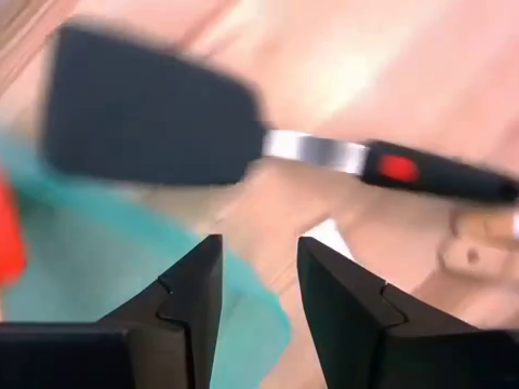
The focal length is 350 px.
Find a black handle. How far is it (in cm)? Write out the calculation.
Location: (401, 168)
Opposite edges: (439, 195), (447, 158)
Apparent span = √((447 - 439)² + (195 - 158)²) = 38 px
True span ≈ 2.3 cm
Depth = focal length · true span / apparent span = 350 · 2.3 / 38 = 21.2 cm
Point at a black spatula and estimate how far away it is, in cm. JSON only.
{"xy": [154, 123], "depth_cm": 17.8}
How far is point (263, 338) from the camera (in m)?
0.24
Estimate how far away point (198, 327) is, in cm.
6.8
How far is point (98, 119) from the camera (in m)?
0.17
